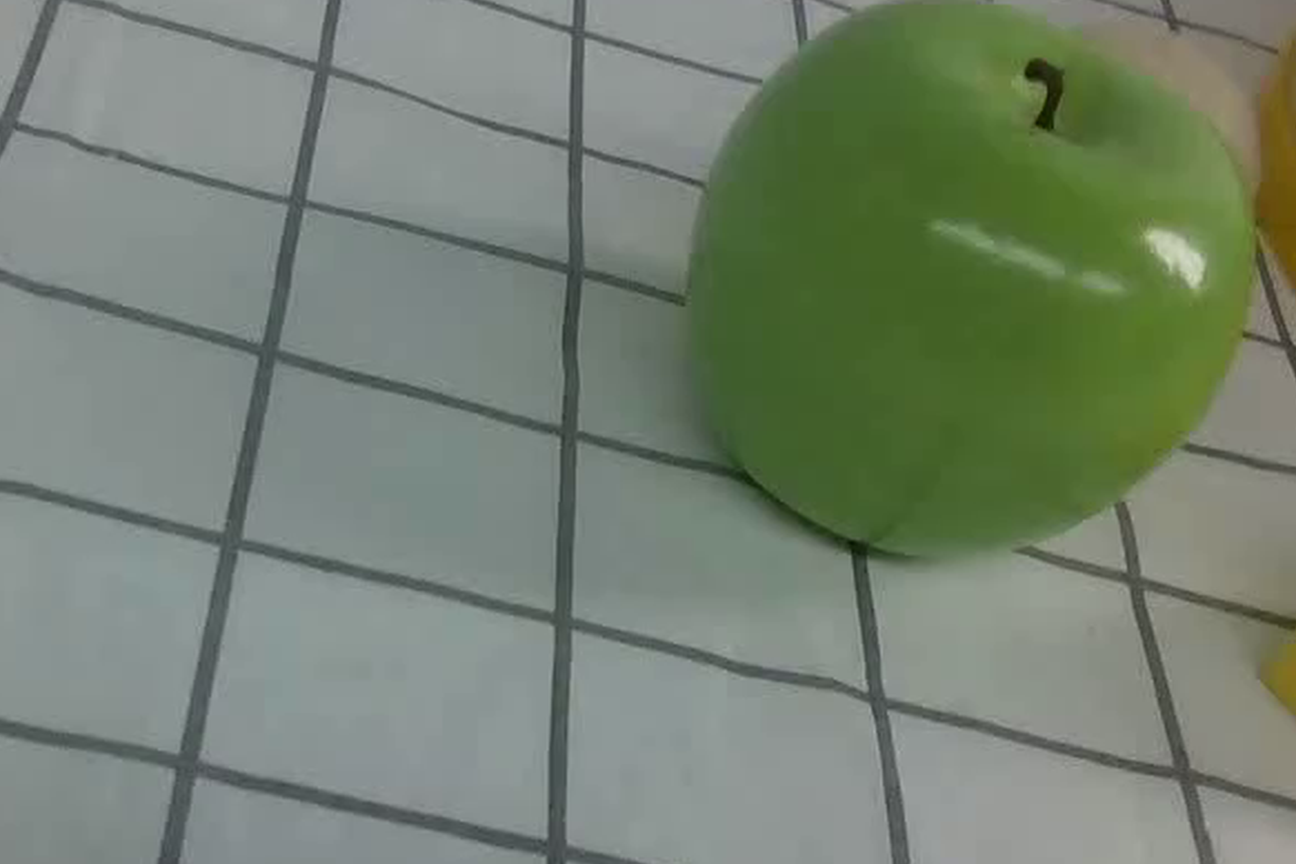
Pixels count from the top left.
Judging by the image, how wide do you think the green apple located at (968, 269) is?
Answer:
7.7 centimetres
